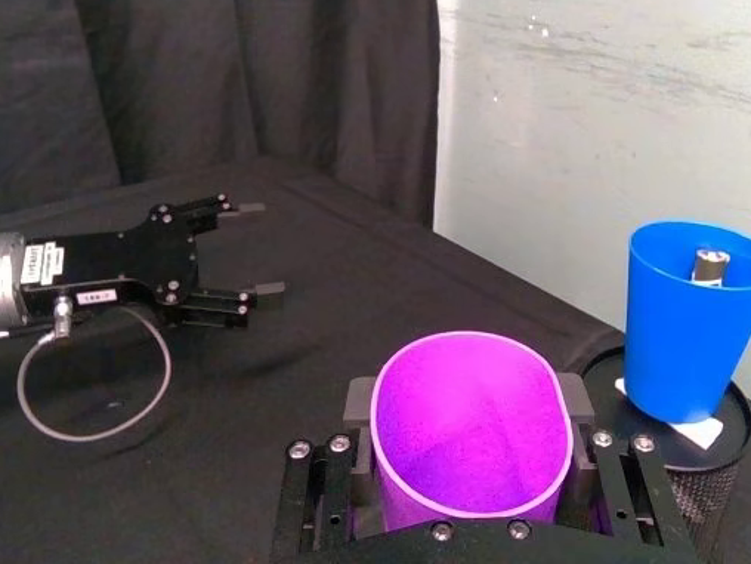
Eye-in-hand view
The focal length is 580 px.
the purple cup at (470, 422) z distance from camera	16.8 cm
depth at the blue cup at (691, 330)	24.3 cm
length estimate for the blue cup at (691, 330)	9.5 cm
